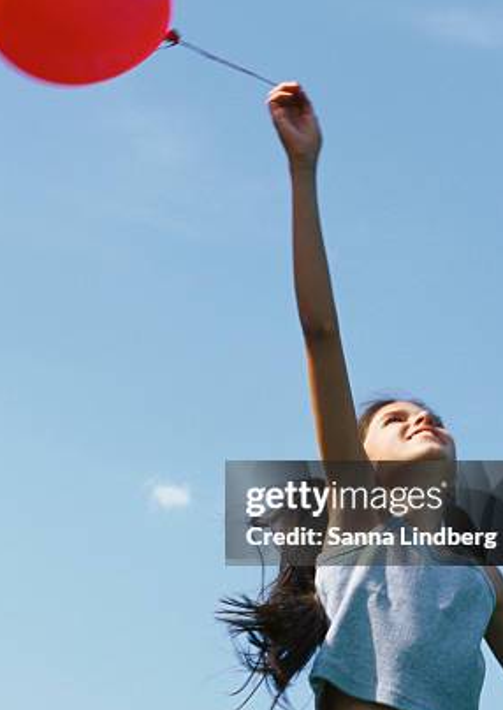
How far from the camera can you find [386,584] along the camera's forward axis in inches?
164

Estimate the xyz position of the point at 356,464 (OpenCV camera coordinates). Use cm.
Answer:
(29, 31, 406)

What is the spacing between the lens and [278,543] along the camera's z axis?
4853 millimetres

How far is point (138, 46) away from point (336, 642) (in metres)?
1.93

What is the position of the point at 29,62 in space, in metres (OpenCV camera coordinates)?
(-0.69, -0.90, 4.46)

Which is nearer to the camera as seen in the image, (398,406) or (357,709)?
(357,709)

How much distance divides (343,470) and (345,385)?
0.24 metres

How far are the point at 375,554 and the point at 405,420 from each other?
1.77 ft

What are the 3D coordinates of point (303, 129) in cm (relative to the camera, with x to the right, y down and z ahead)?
(15, -65, 415)

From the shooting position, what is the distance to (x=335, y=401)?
400 cm

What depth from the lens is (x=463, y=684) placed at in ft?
13.2

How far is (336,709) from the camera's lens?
13.3 ft

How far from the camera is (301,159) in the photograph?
13.4 ft

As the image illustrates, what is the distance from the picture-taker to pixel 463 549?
4530 millimetres

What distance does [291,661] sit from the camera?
4.65 metres

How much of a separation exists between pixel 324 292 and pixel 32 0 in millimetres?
1295

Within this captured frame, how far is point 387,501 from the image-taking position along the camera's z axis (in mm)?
4307

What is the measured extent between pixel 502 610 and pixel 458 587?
0.94 feet

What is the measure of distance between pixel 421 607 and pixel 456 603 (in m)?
0.13
